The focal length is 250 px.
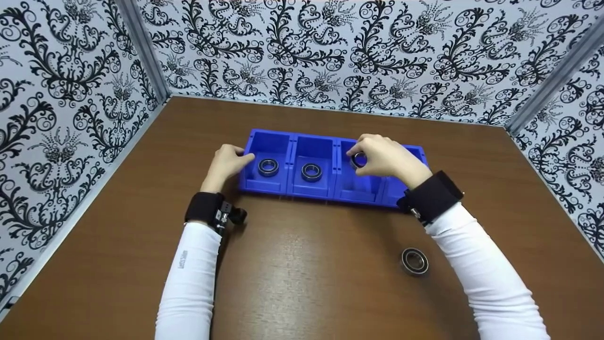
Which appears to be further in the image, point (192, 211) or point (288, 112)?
point (288, 112)

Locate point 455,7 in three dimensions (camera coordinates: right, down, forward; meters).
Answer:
(0.373, -0.385, 0.594)

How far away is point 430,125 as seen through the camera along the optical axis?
85.3 cm

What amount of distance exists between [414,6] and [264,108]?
0.52m

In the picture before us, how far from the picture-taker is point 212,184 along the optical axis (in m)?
0.46

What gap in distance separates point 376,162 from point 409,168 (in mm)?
57

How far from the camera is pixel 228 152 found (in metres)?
0.52

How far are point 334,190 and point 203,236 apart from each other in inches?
11.12

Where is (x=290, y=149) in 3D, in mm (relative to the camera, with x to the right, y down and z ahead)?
(-23, -44, 583)

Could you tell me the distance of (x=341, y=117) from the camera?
2.768 feet

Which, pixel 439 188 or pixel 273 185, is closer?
pixel 439 188

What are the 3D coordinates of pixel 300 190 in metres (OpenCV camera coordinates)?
(0.001, 0.050, 0.559)

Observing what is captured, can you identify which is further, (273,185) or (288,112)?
(288,112)

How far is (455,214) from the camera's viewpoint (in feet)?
1.16

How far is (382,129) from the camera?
818 millimetres

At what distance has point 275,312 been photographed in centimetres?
41.7

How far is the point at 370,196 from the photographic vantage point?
556mm

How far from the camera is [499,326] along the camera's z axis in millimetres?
307

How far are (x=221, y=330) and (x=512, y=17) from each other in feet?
3.04

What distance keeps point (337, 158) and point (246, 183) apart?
0.708ft

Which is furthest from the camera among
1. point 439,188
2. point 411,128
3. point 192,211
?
point 411,128

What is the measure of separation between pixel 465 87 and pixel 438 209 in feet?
1.89

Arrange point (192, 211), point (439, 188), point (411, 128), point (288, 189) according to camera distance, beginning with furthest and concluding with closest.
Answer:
point (411, 128) → point (288, 189) → point (192, 211) → point (439, 188)
